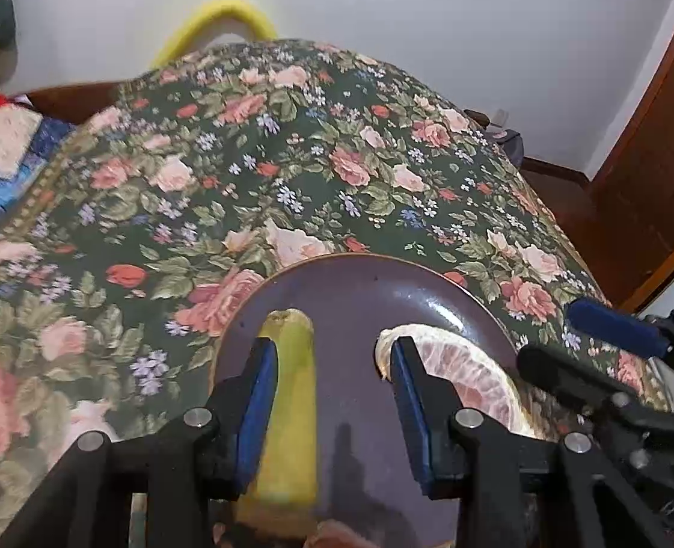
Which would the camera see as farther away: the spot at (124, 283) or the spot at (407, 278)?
the spot at (407, 278)

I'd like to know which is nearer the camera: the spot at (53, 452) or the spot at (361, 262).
the spot at (53, 452)

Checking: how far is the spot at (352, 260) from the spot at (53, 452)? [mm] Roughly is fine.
roughly 222 mm

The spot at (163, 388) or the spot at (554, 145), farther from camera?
the spot at (554, 145)

